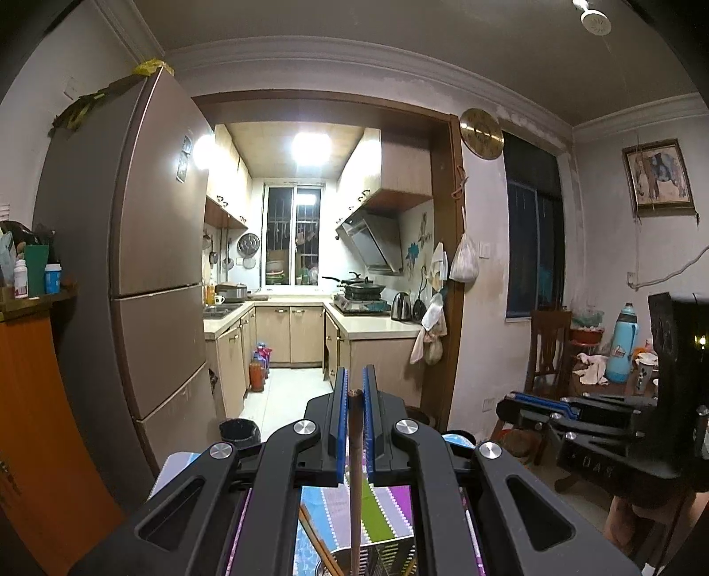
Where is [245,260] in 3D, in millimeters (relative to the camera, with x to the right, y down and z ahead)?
(-1335, -515, 3173)

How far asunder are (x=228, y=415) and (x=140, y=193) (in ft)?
4.883

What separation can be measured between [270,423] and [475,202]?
2.061m

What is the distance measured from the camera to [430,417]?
4.936 ft

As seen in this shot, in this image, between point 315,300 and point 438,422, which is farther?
point 315,300

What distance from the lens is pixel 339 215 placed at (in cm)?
295.0

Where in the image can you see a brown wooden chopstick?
(355,466)

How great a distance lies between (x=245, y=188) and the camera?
2.714 m

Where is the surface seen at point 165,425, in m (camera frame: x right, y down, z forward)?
(-0.594, 0.390, 0.649)

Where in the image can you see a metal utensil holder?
[386, 559]

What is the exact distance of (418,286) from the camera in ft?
6.322

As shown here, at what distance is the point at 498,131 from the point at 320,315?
2.459m

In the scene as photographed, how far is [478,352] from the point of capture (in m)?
1.487

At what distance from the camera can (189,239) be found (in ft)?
2.910

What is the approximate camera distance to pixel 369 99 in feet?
3.866

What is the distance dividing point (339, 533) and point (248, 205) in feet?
10.987

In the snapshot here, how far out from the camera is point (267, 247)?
10.988ft

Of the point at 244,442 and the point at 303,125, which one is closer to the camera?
the point at 244,442

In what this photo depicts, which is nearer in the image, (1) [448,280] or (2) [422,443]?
(2) [422,443]
